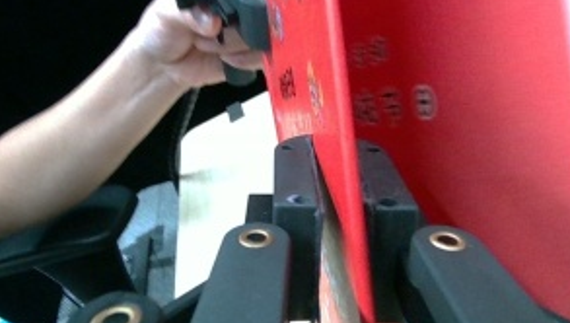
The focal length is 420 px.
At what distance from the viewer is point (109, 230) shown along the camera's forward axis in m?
0.44

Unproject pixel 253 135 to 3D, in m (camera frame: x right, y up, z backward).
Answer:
(-0.037, 0.032, -0.505)

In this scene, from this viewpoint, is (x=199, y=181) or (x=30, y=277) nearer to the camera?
(x=199, y=181)

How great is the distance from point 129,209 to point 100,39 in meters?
0.80

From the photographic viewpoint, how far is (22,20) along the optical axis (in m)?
1.03

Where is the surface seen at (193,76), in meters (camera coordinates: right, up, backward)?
(-0.077, 0.071, -0.352)

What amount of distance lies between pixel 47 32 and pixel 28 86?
175 millimetres

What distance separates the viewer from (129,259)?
4.694 ft

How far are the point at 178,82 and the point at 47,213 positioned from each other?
0.674 feet

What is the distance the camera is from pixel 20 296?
1.02m

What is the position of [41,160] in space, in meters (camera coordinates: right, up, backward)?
(-0.230, 0.001, -0.396)

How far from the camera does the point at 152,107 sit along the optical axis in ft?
1.26

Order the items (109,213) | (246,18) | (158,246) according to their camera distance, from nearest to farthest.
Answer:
1. (246,18)
2. (109,213)
3. (158,246)

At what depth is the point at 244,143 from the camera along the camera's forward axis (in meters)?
0.50

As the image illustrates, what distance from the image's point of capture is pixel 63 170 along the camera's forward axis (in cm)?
40.3

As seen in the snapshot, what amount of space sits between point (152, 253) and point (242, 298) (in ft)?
4.84

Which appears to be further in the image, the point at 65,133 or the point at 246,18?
the point at 65,133

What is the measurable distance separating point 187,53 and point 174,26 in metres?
0.03

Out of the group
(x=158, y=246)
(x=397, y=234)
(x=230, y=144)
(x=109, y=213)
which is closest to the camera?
(x=397, y=234)

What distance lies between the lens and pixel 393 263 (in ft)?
0.25

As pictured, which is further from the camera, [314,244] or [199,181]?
[199,181]

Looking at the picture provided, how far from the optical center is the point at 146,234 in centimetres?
151.0

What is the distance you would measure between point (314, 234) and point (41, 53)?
1235 millimetres
